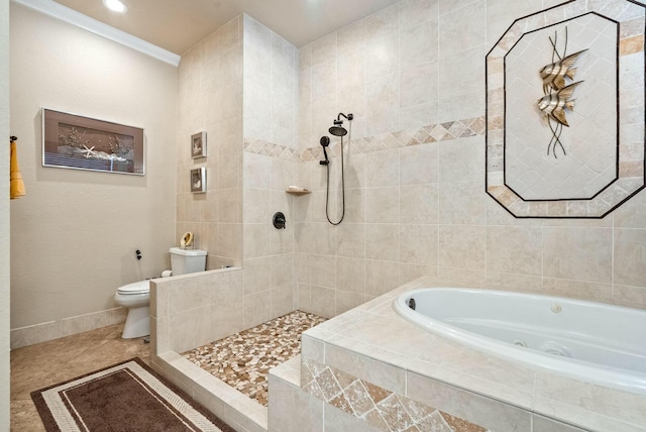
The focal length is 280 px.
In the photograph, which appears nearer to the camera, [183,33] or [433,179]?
[433,179]

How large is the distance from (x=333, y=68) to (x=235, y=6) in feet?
3.05

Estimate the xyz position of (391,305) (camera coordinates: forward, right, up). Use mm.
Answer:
(1475, 354, -464)

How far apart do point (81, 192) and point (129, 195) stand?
363 mm

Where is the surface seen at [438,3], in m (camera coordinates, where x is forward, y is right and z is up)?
(2.04, 0.83, 1.53)

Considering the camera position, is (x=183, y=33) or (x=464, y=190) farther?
(x=183, y=33)

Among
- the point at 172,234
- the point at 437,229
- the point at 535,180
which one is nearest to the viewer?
the point at 535,180

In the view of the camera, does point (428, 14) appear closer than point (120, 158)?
Yes

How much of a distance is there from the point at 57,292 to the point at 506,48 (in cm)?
384

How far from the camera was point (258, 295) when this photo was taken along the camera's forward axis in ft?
8.30

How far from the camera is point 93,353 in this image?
2.13 meters

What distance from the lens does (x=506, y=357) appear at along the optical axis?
93cm

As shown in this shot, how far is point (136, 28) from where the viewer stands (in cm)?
258

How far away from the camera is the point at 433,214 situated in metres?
2.08

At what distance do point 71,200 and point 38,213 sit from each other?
23 centimetres

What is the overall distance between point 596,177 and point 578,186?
0.27ft

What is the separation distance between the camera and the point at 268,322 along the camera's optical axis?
2.60m

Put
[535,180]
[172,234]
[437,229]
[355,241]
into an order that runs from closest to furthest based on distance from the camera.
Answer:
[535,180] < [437,229] < [355,241] < [172,234]

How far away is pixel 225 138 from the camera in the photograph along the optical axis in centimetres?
254

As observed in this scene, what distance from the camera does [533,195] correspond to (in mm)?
1735

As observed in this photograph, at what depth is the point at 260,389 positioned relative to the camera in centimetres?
160

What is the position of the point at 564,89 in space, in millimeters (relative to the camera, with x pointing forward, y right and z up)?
(1637, 1395, 731)

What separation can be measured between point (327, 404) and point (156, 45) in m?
3.45
